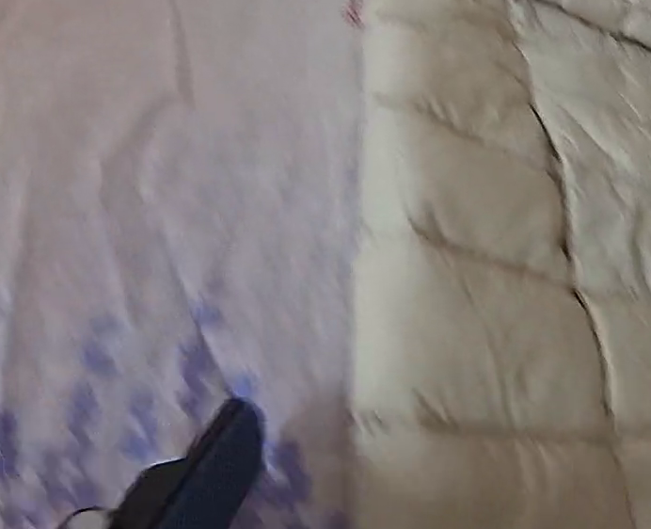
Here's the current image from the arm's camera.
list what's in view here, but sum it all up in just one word bedding
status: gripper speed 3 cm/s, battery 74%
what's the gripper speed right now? the gripper speed is 3 cm/s.
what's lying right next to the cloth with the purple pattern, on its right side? a puffy beige quilted cover is next to it.
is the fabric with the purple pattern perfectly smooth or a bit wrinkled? it's a bit wrinkled.
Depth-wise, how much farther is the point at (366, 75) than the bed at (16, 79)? The point at (366, 75) sits 3.2 centimeters further back.
